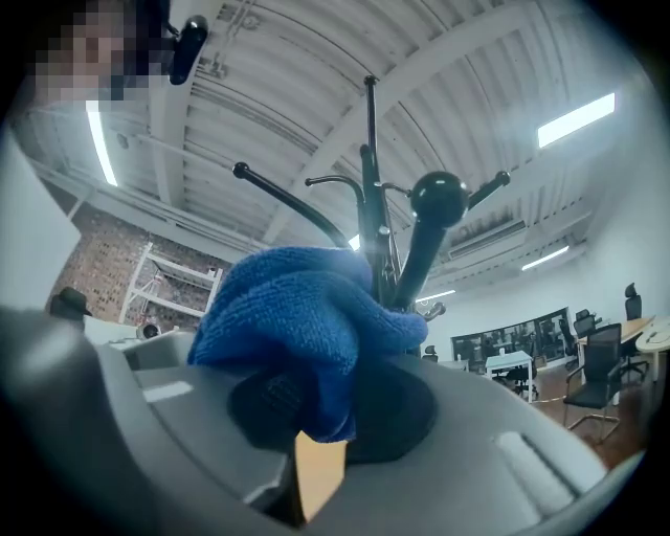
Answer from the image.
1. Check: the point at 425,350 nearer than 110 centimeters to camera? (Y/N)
N.
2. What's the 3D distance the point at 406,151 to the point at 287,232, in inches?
Around 80.3 inches, point to point.
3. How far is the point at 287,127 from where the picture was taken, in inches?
The camera is 46.1 inches from the point at 287,127.
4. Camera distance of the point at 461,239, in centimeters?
244.5 centimeters.
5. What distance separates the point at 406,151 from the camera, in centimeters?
Depth: 133.6 centimeters.
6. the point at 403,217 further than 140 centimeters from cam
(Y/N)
Y.
